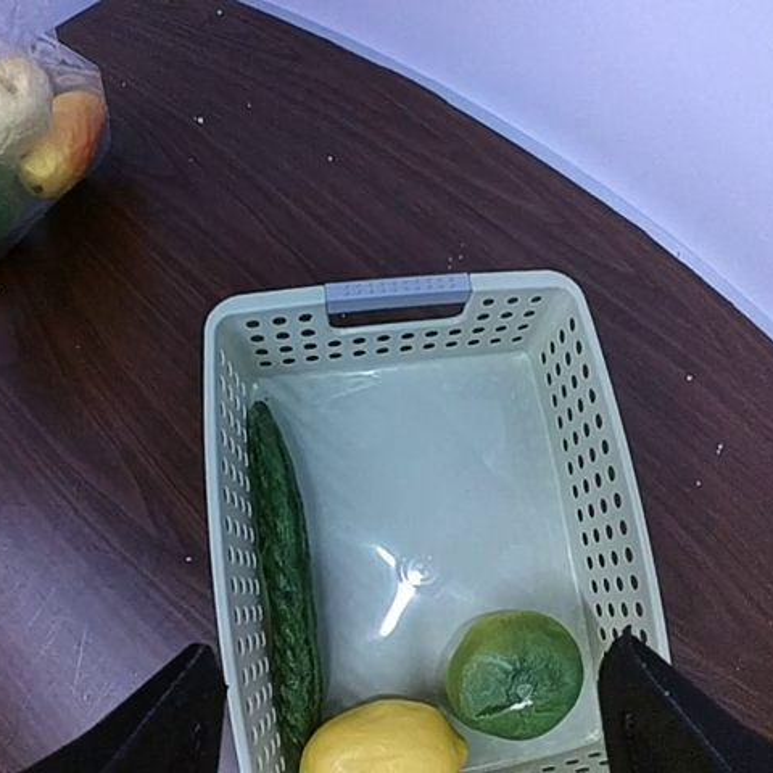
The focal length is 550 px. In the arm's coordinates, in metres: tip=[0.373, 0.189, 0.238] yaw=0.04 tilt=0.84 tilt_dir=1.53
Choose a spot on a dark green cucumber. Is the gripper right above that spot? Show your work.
Dark green cucumber: pixel (295, 672)
Spot straight below the gripper: (376, 636)
Offset right in the image ≈ -0.044 m
Offset up in the image ≈ -0.019 m
Image right, in the arm's axes = (cos(yaw), sin(yaw)) = (cos(0.04), sin(0.04)) = (0.999, 0.040)
Image up, in the arm's axes = (-sin(yaw), cos(yaw)) = (-0.040, 0.999)
Move = offset right × image right + offset up × image up = -0.044 × (0.999, 0.040) + (-0.019) × (-0.040, 0.999) = (-0.043, -0.021) m
New position = tip + move = (0.373, 0.189) + (-0.043, -0.021) = (0.330, 0.168) m
Distance to move = √((-0.043)² + (-0.021)²) = 0.048 m
Lined up (within 0.02 m)? 0.048 ≥ 0.02, so no
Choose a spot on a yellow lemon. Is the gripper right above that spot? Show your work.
Yellow lemon: pixel (385, 736)
Spot straight below the gripper: (376, 636)
Offset right in the image ≈ 0.002 m
Offset up in the image ≈ -0.050 m
Image right, in the arm's axes = (cos(yaw), sin(yaw)) = (cos(0.04), sin(0.04)) = (0.999, 0.040)
Image up, in the arm's axes = (-sin(yaw), cos(yaw)) = (-0.040, 0.999)
Move = offset right × image right + offset up × image up = 0.002 × (0.999, 0.040) + (-0.050) × (-0.040, 0.999) = (0.004, -0.050) m
New position = tip + move = (0.373, 0.189) + (0.004, -0.050) = (0.377, 0.139) m
Distance to move = √(0.004² + (-0.050)²) = 0.050 m
Lined up (within 0.02 m)? 0.050 ≥ 0.02, so no
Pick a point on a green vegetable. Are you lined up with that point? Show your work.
Green vegetable: pixel (514, 677)
Spot straight below the gripper: (376, 636)
Offset right in the image ≈ 0.066 m
Offset up in the image ≈ -0.022 m
Image right, in the arm's axes = (cos(yaw), sin(yaw)) = (cos(0.04), sin(0.04)) = (0.999, 0.040)
Image up, in the arm's axes = (-sin(yaw), cos(yaw)) = (-0.040, 0.999)
Move = offset right × image right + offset up × image up = 0.066 × (0.999, 0.040) + (-0.022) × (-0.040, 0.999) = (0.067, -0.019) m
New position = tip + move = (0.373, 0.189) + (0.067, -0.019) = (0.440, 0.170) m
Distance to move = √(0.067² + (-0.019)²) = 0.070 m
Lined up (within 0.02 m)? 0.070 ≥ 0.02, so no
